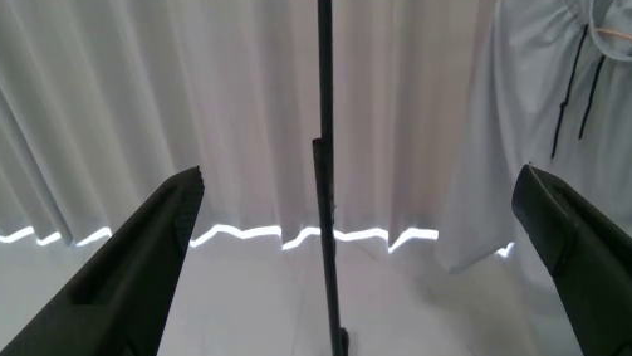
Taking depth into account, the spot at (460,318) and the spot at (176,149) are 112 cm apart.
The distance from the spot at (235,303) to the spot at (265,191) is 43 cm.
Measured in 3D, the distance from the spot at (455,18) to the spot at (530,39) is 62 cm.
In this image, the depth of the spot at (530,39) is roughly 62 cm.
In camera coordinates, the spot at (223,113) has a depth of 139 cm.
Along the optical axis, the spot at (265,191) is offset behind the spot at (455,18) by 39 cm.
Looking through the camera, the spot at (235,303) is about 137 cm away.
